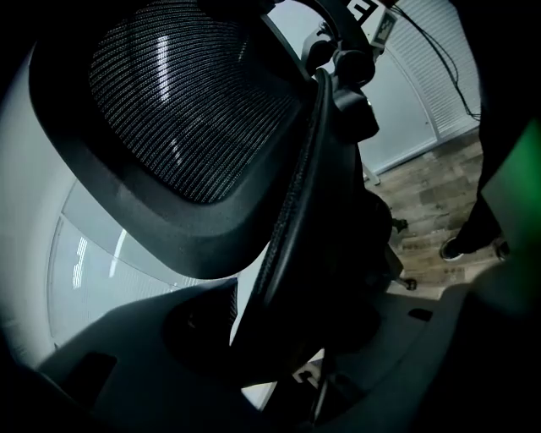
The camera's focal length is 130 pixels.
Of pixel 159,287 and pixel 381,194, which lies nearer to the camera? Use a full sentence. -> Of pixel 159,287 and pixel 381,194, nearest the camera position is pixel 159,287.
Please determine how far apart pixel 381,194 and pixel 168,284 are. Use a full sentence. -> The 3D distance between pixel 381,194 and pixel 168,284 comes to 1.718 m.
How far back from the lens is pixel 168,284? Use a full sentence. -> From the lens, pixel 168,284 is about 0.633 m away.
